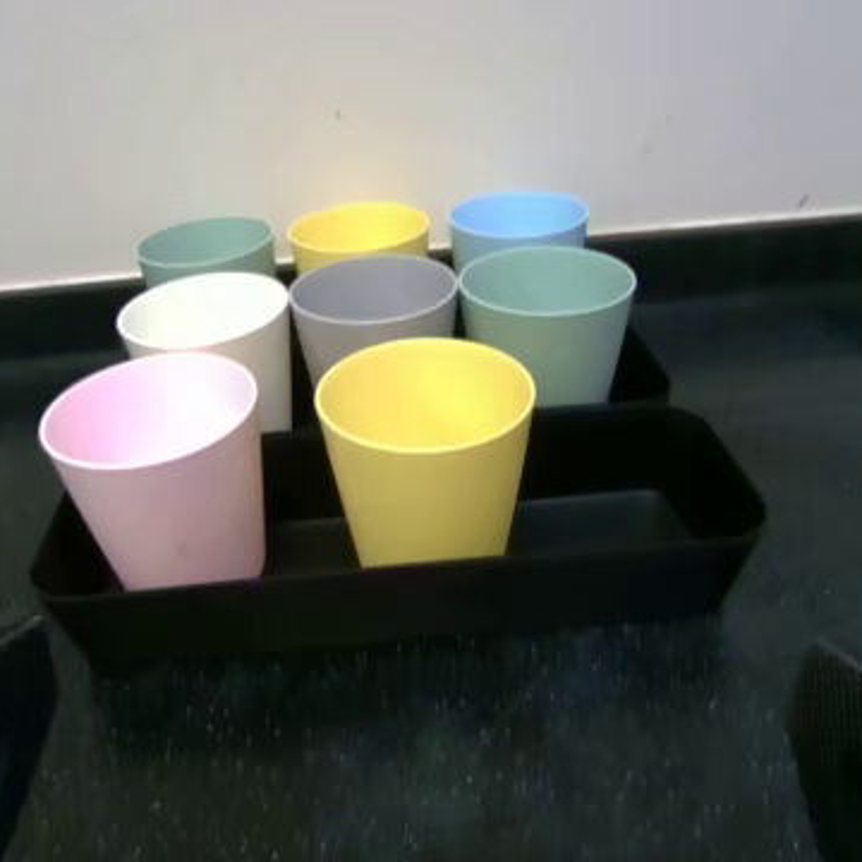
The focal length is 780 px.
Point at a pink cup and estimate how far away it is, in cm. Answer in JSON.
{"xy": [161, 468], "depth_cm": 26.5}
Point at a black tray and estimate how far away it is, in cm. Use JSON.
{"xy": [422, 602], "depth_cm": 29.5}
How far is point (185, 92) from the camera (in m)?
0.513
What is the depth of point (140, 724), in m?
0.289
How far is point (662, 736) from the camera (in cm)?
27.1
